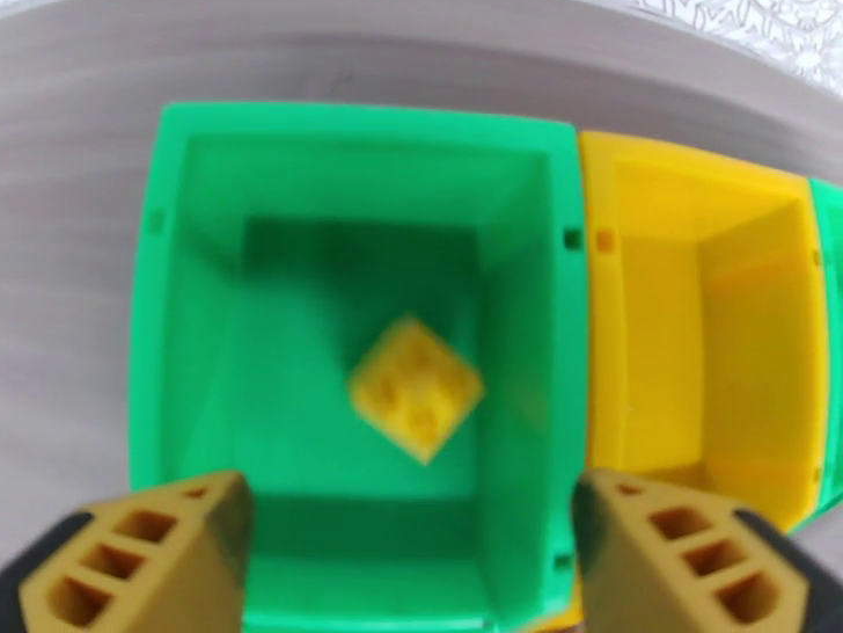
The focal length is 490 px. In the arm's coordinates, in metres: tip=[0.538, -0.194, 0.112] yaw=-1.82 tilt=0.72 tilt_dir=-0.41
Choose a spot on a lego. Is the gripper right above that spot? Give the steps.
Lego: at (418, 388)
Going straight down, the gripper lands at: (372, 442)
Error right in the image ≈ 0.011 m
Error up in the image ≈ 0.022 m
Image right, in the arm's axes = (cos(yaw), sin(yaw)) = (cos(-1.82), sin(-1.82)) = (-0.247, -0.969)
Image up, in the arm's axes = (-sin(yaw), cos(yaw)) = (0.969, -0.247)
Move = error right × image right + error up × image up = 0.011 × (-0.247, -0.969) + 0.022 × (0.969, -0.247) = (0.019, -0.016) m
New position = tip + move = (0.538, -0.194) + (0.019, -0.016) = (0.557, -0.210) m
Length of the move = √(0.019² + (-0.016)²) = 0.025 m
Lined up (within 0.02 m)? 0.025 ≥ 0.02, so no
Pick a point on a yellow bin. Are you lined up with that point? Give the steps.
Yellow bin: at (658, 276)
Going straight down, the gripper lands at: (372, 442)
Error right in the image ≈ 0.132 m
Error up in the image ≈ 0.068 m
Image right, in the arm's axes = (cos(yaw), sin(yaw)) = (cos(-1.82), sin(-1.82)) = (-0.247, -0.969)
Image up, in the arm's axes = (-sin(yaw), cos(yaw)) = (0.969, -0.247)
Move = error right × image right + error up × image up = 0.132 × (-0.247, -0.969) + 0.068 × (0.969, -0.247) = (0.033, -0.145) m
New position = tip + move = (0.538, -0.194) + (0.033, -0.145) = (0.571, -0.339) m
Length of the move = √(0.033² + (-0.145)²) = 0.149 m
Lined up (within 0.02 m)? 0.149 ≥ 0.02, so no
